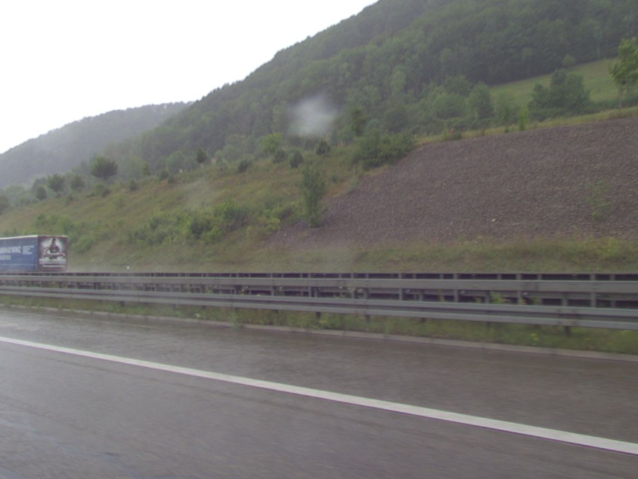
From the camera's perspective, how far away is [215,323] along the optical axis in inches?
578

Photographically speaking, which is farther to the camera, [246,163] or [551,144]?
[246,163]

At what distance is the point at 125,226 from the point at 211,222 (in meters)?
22.8

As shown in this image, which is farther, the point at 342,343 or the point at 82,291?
the point at 82,291

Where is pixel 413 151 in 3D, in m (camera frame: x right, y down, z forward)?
(9.54, -8.68, 60.18)

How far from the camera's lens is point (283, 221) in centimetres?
5310

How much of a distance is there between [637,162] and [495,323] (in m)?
34.8

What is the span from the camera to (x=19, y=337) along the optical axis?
11.9 m

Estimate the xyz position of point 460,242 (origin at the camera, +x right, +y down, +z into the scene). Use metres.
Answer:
(8.89, 0.23, 37.19)

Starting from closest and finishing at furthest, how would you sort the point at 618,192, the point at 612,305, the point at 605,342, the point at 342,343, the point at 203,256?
1. the point at 605,342
2. the point at 612,305
3. the point at 342,343
4. the point at 618,192
5. the point at 203,256

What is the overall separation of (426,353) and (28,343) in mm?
7782

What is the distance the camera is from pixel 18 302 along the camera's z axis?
21919mm

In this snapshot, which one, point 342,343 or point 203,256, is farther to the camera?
point 203,256

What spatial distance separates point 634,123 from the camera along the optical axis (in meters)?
47.2

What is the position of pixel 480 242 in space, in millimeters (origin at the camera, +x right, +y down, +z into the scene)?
(9956, 209, 36736)

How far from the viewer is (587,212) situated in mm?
35853

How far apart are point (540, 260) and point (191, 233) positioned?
34.8 m

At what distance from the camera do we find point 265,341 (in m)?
13.7

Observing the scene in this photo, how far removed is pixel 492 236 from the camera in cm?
3690

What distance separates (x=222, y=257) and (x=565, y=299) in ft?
134

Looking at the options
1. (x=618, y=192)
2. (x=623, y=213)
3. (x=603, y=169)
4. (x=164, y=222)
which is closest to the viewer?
(x=623, y=213)

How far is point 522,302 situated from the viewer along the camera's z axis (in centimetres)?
1073

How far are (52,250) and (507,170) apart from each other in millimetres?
36710
